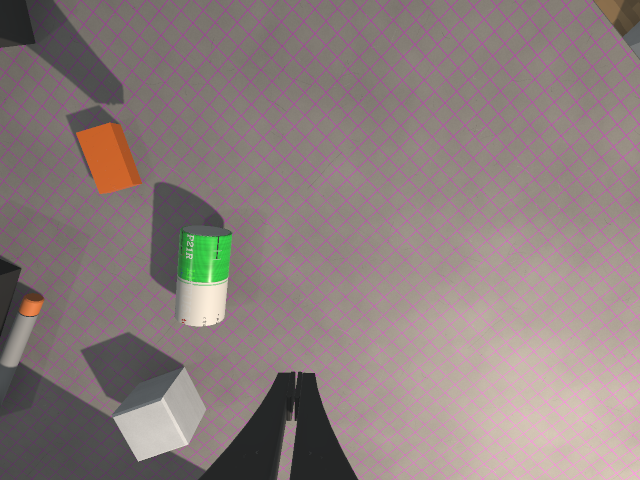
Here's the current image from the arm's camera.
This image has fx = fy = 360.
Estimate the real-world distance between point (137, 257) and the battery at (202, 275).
6.7 cm
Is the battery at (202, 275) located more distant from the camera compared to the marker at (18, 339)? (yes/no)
No
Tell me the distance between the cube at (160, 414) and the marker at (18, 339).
12.4 cm
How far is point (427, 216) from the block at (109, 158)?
21.5 cm
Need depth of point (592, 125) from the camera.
23.3 cm
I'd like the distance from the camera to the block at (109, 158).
23.2 cm
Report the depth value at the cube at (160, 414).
23.8 cm
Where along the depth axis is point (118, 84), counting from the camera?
23.4 cm
